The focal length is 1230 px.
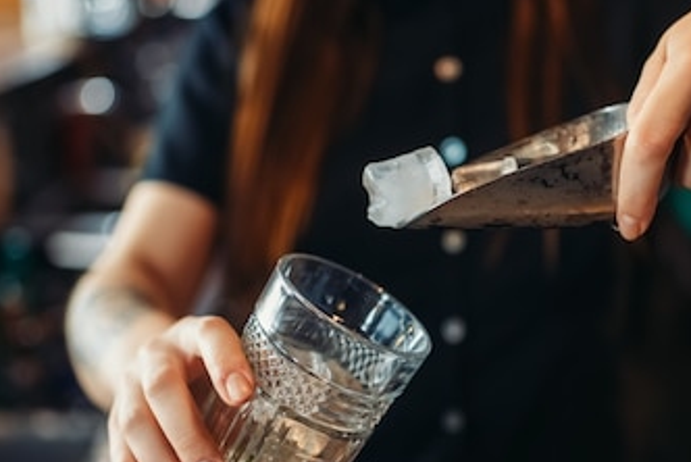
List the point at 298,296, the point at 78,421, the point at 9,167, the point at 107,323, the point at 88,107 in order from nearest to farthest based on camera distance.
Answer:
the point at 298,296 < the point at 107,323 < the point at 78,421 < the point at 9,167 < the point at 88,107

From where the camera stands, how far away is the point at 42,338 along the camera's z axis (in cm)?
241

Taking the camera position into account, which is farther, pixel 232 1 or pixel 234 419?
pixel 232 1

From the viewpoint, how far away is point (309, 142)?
1.42m

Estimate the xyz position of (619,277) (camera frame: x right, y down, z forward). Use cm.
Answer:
(34, 6, 152)

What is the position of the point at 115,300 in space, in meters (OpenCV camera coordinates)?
(-0.22, 0.07, 1.22)

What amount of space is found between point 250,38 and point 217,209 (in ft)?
0.67

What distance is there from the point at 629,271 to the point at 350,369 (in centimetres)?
84

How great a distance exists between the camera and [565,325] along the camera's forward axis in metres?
1.47

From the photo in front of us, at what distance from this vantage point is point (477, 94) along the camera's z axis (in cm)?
147

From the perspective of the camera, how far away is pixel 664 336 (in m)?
4.54

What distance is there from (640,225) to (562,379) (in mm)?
744

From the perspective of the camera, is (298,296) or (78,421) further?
(78,421)

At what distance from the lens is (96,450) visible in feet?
5.96

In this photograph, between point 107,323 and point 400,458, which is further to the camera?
point 400,458

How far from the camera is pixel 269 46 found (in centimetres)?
142

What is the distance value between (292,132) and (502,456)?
0.46 metres

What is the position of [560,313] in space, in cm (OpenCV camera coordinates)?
(26, 10, 147)

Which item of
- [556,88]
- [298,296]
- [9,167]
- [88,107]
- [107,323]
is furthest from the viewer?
[88,107]

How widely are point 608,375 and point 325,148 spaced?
1.54ft

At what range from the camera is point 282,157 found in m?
1.42

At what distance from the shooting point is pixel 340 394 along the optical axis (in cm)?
76

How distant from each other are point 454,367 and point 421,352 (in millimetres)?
642
